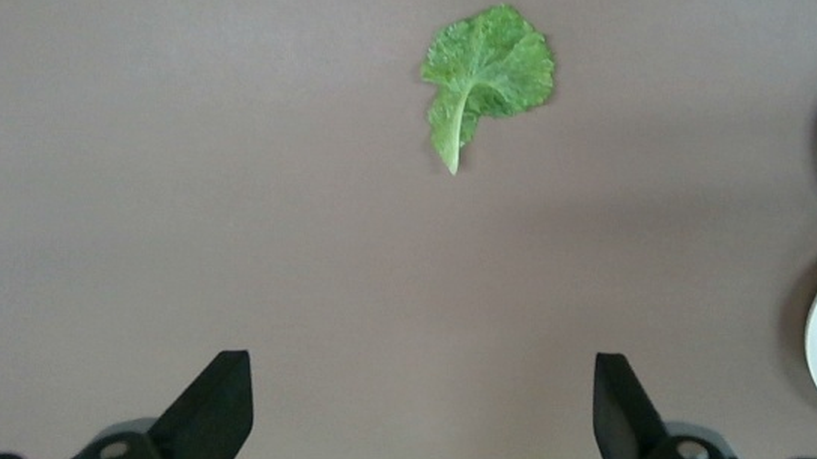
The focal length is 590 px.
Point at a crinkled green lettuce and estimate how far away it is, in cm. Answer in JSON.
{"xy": [489, 62], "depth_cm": 58.6}
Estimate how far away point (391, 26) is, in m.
0.598
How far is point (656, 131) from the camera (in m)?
0.608
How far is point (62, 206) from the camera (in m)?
0.638
